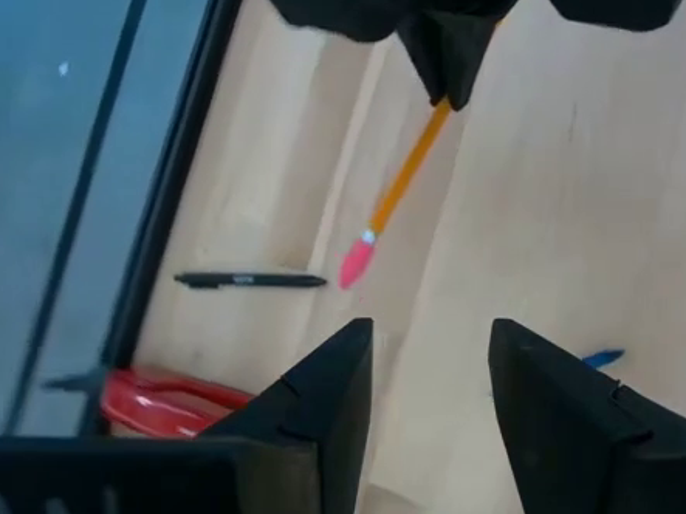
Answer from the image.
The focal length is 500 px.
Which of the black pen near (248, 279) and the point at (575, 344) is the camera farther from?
The black pen near (248, 279) is further.

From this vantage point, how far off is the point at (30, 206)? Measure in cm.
Roughly 198.0cm.

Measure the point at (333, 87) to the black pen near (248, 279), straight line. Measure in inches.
I get 6.9in.

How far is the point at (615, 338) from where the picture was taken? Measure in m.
The camera is 0.305m from the point at (615, 338).

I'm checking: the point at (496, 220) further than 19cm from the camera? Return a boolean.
True

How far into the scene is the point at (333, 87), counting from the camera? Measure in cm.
42.3cm, roughly.

